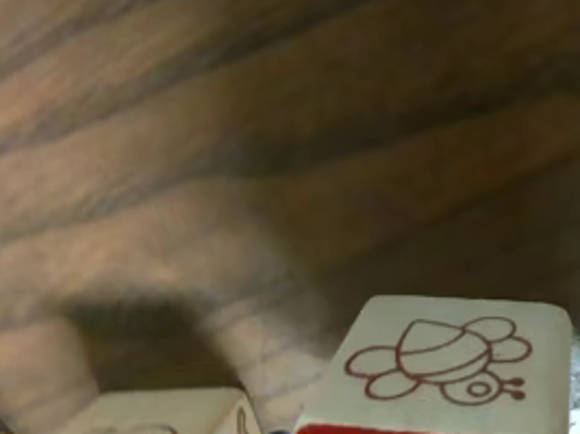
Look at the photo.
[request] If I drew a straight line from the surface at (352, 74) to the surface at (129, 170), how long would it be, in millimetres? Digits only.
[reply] 39
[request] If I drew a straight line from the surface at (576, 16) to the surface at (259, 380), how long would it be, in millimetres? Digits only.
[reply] 75
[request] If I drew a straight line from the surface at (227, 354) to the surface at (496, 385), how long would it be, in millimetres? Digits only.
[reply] 53
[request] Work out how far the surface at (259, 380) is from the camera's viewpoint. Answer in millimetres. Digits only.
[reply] 119
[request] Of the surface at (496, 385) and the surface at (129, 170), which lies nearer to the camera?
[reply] surface at (496, 385)
